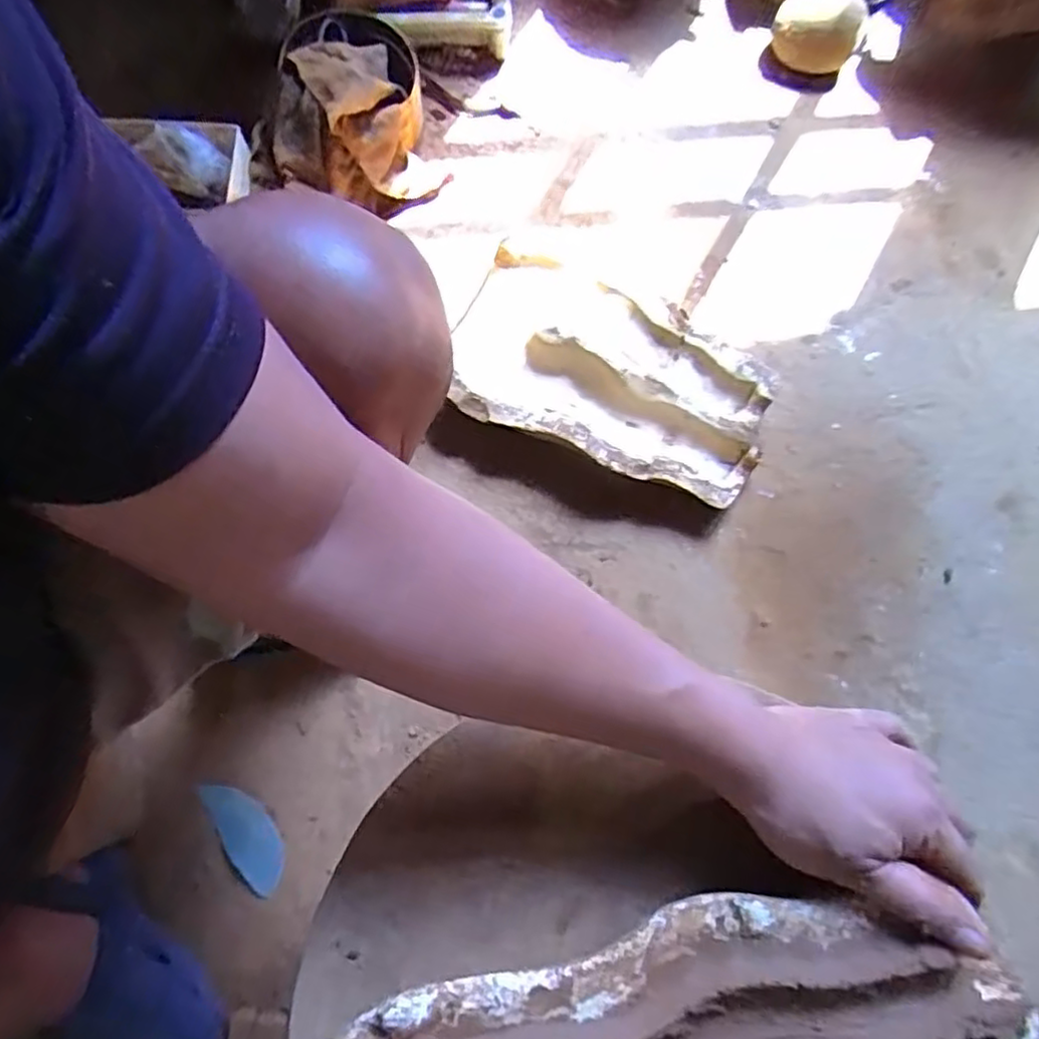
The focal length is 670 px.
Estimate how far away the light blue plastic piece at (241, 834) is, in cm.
65.7
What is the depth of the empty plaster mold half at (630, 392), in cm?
74.2
